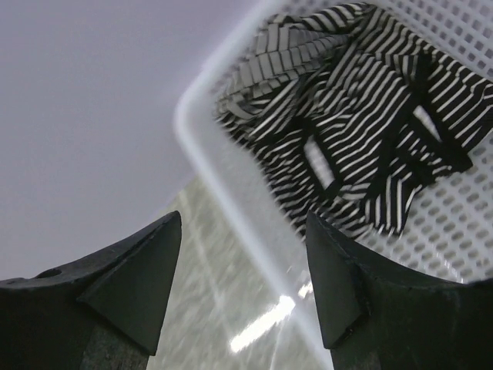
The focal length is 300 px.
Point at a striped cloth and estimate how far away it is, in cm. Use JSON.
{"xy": [353, 113], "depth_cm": 31.3}
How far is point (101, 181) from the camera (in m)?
0.33
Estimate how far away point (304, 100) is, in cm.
32.2
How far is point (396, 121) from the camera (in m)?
0.30
